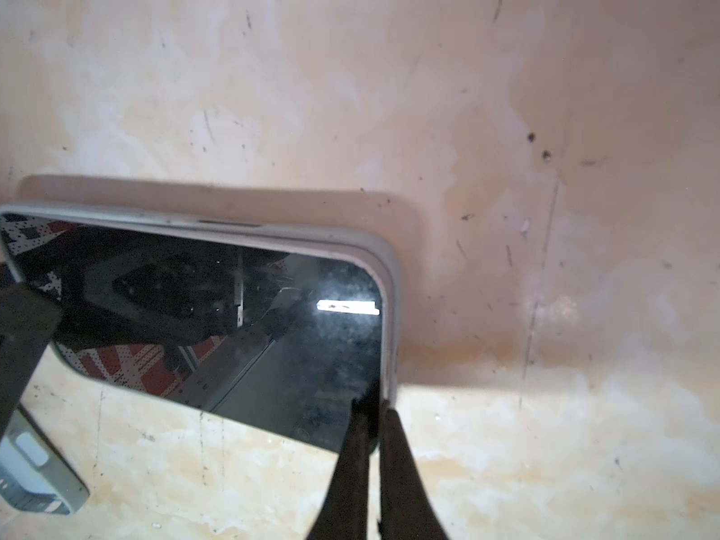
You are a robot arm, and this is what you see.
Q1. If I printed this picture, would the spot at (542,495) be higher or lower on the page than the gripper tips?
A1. lower

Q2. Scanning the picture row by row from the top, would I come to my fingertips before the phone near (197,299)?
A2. no

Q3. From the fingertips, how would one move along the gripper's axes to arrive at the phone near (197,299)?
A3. 58 mm to the left, then 32 mm up, then 24 mm forward

